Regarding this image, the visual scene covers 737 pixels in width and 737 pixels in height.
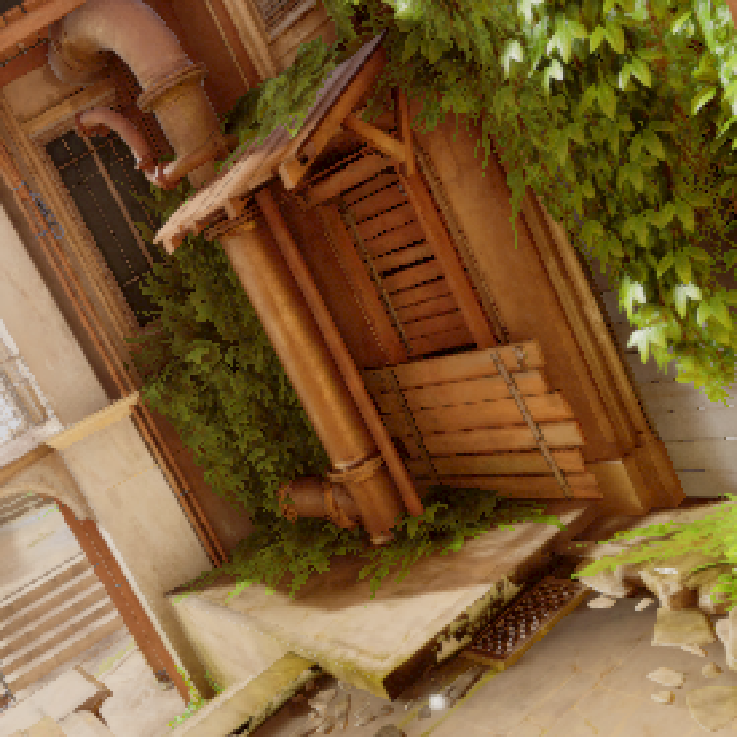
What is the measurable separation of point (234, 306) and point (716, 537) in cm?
527

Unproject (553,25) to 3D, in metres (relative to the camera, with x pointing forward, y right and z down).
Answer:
(6.21, 1.11, -2.20)

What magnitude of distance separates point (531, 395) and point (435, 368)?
3.35 ft

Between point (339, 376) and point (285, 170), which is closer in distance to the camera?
point (285, 170)

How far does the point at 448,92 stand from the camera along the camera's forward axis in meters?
7.08

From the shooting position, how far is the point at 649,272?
21.6ft

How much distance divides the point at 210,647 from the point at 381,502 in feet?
9.60

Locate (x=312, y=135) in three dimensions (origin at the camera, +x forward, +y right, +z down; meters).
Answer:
(6.52, -0.47, -1.69)

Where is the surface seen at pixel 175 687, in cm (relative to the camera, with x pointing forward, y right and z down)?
(1140, -270, 448)

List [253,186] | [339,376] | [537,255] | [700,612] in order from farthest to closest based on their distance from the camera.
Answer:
[339,376] → [537,255] → [253,186] → [700,612]

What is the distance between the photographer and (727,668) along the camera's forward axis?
5839mm

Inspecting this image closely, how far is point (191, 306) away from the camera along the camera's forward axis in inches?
392

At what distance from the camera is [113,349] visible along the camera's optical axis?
986 centimetres

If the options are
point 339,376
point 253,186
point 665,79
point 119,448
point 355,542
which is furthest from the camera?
point 119,448

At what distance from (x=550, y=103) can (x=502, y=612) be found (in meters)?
3.94

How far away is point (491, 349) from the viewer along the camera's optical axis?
8.14 m

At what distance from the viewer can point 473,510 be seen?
347 inches

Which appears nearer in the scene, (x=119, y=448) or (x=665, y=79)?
(x=665, y=79)

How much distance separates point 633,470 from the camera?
792 centimetres

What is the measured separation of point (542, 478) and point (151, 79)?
5241mm

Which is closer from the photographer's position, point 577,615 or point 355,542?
point 577,615

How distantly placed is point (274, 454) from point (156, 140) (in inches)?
157

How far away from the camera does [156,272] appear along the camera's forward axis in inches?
388
